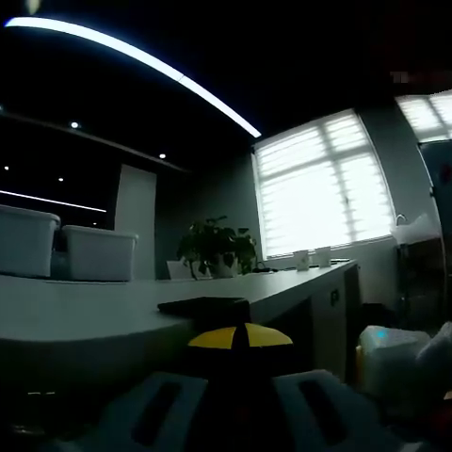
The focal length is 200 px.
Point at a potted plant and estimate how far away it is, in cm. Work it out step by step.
Position in the image: (222, 250)
Edges: (178, 248), (254, 246)
Size in pixels = √((254 - 178)² + (248 - 246)²) = 76 px
Physical size ≈ 40.2 cm
Distance from the camera = focal length × physical size / size in pixels = 200 × 40.2 / 76 = 105.8 cm
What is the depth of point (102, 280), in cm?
75.1
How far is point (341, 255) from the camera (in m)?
2.033
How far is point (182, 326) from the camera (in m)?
0.096
